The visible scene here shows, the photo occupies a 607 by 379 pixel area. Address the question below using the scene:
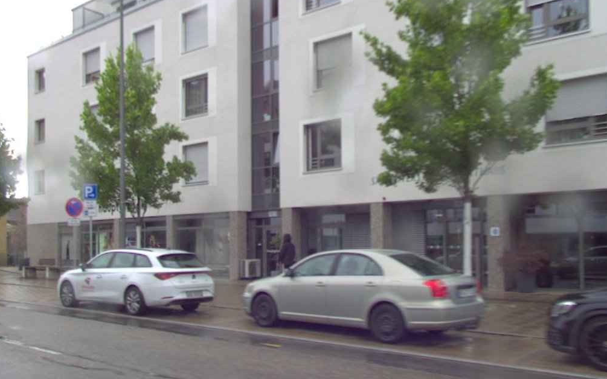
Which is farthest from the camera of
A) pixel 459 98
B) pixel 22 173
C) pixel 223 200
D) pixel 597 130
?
pixel 22 173

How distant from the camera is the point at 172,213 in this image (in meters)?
27.7

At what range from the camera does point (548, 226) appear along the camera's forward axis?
2202 centimetres

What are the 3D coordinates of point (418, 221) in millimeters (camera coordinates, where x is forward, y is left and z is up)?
(21021, -3983, -1108)

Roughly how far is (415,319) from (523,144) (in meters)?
7.24

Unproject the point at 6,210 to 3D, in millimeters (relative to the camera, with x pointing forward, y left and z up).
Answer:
(30877, 15528, -1096)

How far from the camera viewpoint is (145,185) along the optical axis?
71.7 feet

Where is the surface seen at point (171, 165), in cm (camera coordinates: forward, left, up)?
(2261, 498, 86)

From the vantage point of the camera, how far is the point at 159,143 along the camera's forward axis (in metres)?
23.8

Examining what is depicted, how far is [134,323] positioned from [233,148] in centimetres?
1404

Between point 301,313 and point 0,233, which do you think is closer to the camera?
point 301,313

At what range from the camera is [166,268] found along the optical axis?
12647 millimetres

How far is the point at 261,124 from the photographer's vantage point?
84.3 feet

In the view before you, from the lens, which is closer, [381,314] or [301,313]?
[381,314]

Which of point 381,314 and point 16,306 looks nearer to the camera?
point 381,314

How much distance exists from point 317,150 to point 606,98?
9.84 m

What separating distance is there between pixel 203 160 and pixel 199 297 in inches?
580

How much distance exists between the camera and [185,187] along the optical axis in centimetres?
2730

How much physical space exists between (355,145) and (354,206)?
92.2 inches

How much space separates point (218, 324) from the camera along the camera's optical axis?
1157cm

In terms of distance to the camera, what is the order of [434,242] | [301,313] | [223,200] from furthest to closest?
[223,200] → [434,242] → [301,313]

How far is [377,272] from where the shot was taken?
10.8 metres

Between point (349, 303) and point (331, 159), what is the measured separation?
1310 centimetres
